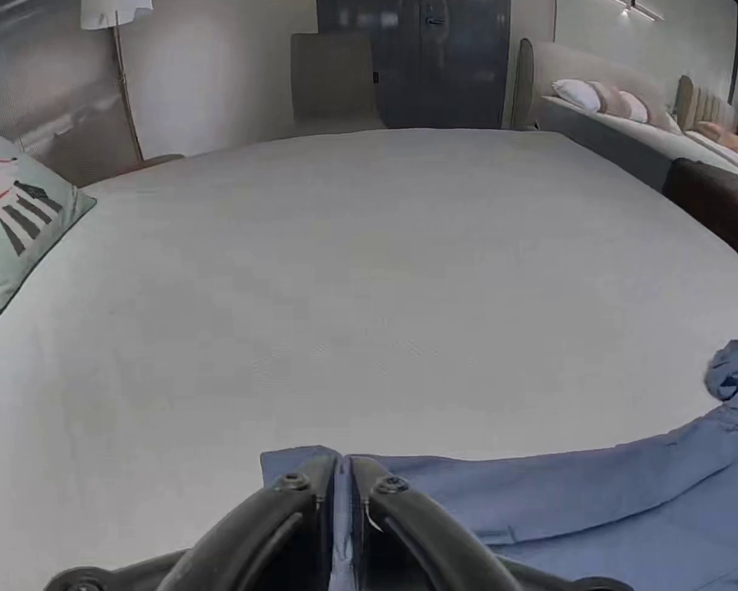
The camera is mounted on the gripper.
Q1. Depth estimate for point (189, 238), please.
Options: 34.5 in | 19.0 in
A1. 19.0 in

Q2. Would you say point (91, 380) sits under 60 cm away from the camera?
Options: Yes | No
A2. Yes

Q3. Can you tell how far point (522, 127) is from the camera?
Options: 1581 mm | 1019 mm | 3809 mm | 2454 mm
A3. 2454 mm

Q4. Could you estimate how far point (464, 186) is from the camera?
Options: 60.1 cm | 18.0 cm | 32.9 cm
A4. 60.1 cm

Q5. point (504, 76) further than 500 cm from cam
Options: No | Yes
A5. No

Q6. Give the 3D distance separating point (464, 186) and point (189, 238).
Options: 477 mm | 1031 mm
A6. 477 mm

